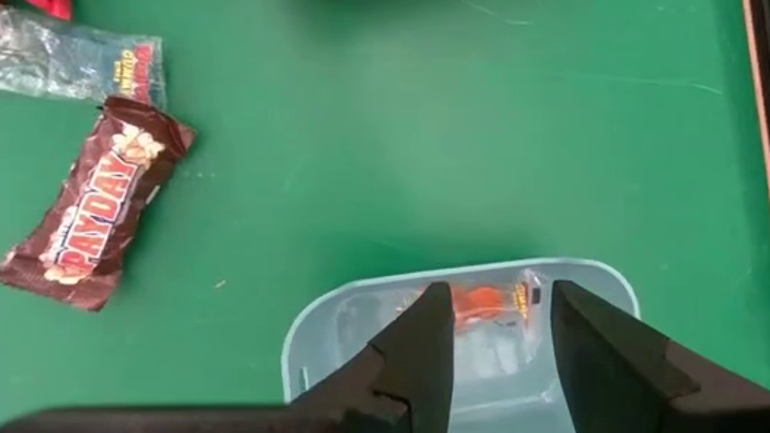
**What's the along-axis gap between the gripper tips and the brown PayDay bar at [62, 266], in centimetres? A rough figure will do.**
9 centimetres.

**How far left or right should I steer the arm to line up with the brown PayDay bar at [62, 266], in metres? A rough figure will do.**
Left by 0.18 metres.

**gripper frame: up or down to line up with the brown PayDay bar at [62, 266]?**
Down.

